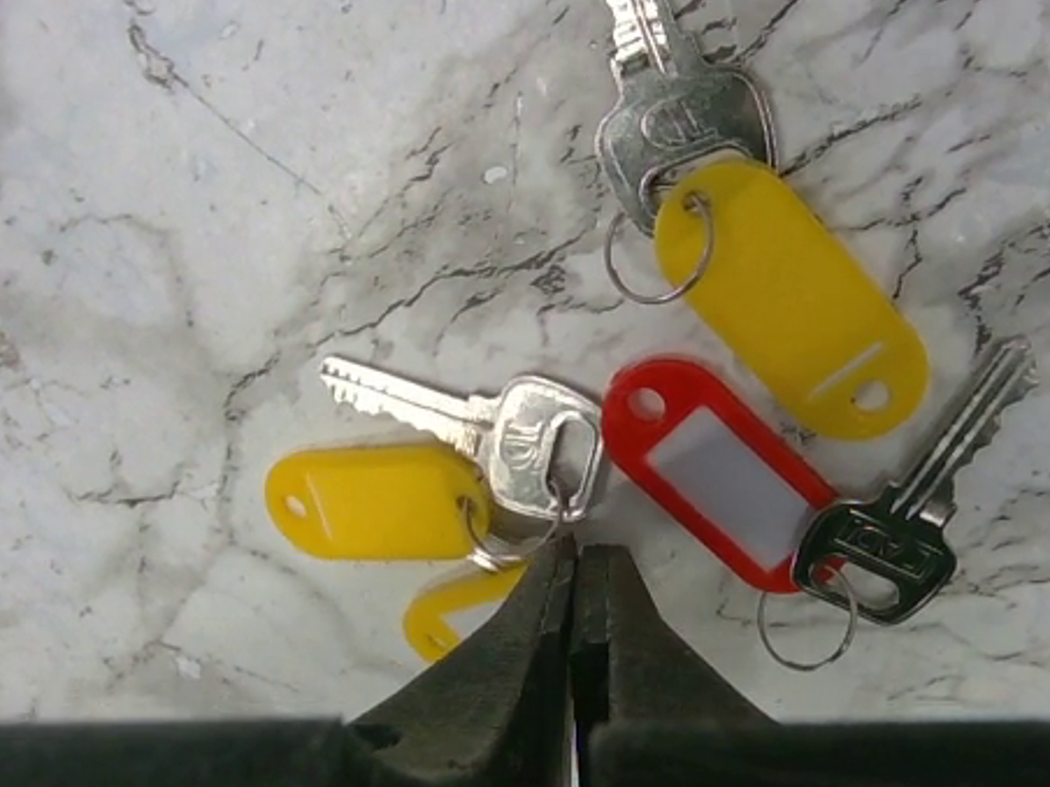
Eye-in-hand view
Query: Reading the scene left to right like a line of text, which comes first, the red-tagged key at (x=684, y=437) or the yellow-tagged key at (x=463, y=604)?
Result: the yellow-tagged key
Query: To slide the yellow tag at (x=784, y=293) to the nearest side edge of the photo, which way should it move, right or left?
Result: right
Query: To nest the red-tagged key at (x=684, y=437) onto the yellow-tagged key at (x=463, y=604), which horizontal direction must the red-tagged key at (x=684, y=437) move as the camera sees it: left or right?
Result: left
